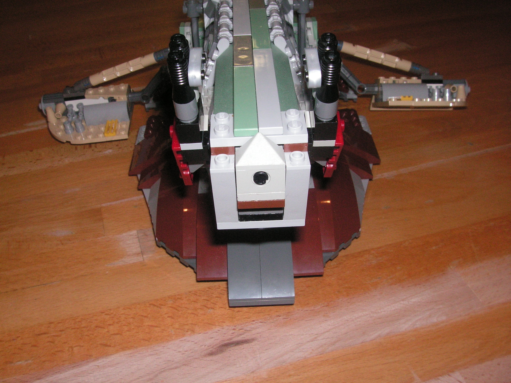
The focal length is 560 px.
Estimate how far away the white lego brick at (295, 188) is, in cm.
19.4
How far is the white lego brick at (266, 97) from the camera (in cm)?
20.8
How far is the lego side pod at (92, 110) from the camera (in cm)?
40.3
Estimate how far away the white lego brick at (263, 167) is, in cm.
18.8
